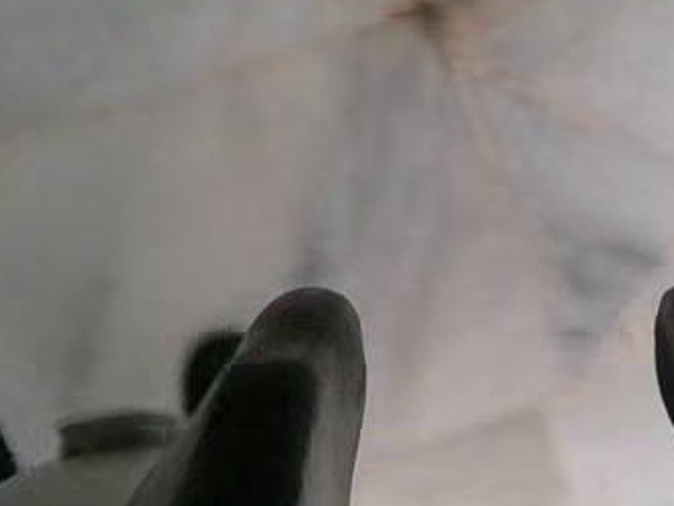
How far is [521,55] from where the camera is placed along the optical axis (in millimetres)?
637

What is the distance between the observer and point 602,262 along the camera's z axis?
0.632 m

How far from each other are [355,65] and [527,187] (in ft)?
0.542

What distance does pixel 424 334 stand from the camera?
25.18 inches

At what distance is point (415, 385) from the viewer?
640mm

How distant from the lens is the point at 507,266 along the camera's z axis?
63.6cm

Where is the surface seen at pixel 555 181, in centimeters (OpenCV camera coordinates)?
(17.3, -5.7, 63.4)

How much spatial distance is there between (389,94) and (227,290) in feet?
0.651

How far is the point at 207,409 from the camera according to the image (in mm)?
71

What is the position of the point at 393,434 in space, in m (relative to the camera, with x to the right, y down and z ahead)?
(0.045, 0.142, 0.641)

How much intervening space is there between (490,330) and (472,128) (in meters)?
0.160

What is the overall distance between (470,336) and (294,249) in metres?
0.154

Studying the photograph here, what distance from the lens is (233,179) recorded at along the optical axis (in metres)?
0.649

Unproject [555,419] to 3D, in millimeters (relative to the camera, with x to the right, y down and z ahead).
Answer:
(173, 133, 634)

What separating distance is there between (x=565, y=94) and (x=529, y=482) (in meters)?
0.310

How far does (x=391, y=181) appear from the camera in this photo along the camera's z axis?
0.642m

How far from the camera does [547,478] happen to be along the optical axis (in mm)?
635

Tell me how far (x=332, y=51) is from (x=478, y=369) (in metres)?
0.274
